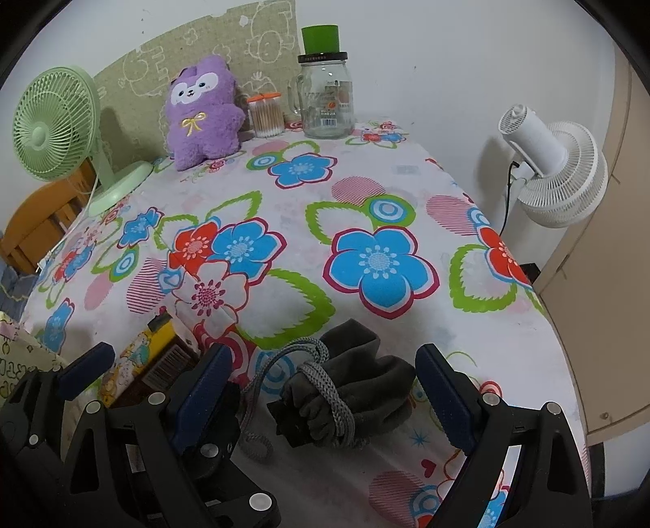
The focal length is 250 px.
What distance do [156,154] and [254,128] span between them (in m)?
0.270

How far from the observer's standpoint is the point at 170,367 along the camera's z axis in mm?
111

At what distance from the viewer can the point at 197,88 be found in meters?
0.280

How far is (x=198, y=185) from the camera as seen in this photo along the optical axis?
0.955 feet

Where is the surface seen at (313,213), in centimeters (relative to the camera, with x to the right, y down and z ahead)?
(-0.9, -5.9, 22.1)

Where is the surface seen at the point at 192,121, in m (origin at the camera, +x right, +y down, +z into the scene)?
(-0.205, -0.246, 0.295)

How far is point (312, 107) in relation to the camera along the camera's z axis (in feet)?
1.011

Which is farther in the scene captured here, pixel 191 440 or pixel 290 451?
pixel 290 451

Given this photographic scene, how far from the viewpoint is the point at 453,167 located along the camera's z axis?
1.761ft

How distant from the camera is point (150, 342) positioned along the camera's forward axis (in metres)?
0.110

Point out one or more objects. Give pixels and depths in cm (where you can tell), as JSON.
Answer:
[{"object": "purple plush", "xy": [201, 114], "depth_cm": 29.3}, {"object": "white fan", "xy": [549, 171]}, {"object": "dark grey drawstring pouch", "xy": [349, 390], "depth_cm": 9.4}, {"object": "cotton-swab tub", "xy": [266, 116], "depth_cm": 35.2}]

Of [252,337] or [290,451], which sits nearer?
[290,451]

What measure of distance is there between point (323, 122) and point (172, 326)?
0.338 m

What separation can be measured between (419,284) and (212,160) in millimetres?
366

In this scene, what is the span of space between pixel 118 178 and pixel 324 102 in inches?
16.59

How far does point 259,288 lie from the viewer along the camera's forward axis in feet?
0.566

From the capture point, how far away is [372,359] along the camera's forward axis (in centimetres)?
10.4

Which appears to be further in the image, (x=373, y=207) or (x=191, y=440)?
(x=373, y=207)
